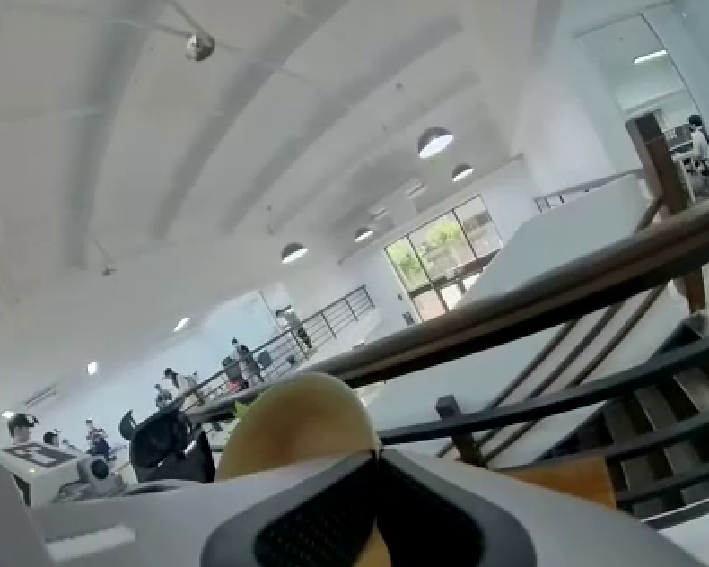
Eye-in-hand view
**camera to the spot at pixel column 201, row 87 distance pls
Answer in feet. Leave out the unit.**
8.6

**Of the two, the spot at pixel column 573, row 377 and the spot at pixel column 318, row 167, which is closest to the camera?**
spot at pixel column 573, row 377

**How much is the distance from the spot at pixel column 225, row 148 to the spot at pixel column 573, row 377 (feet)? Leave out the unit.**
16.2

**Estimate how far from the lens the spot at pixel column 205, row 230 is. Answer in feet. Leave out the unit.**
17.7

**State how much farther from the camera the spot at pixel column 282, row 185 is than the spot at pixel column 295, row 153. Answer in feet. Leave out the unit.**
2.3

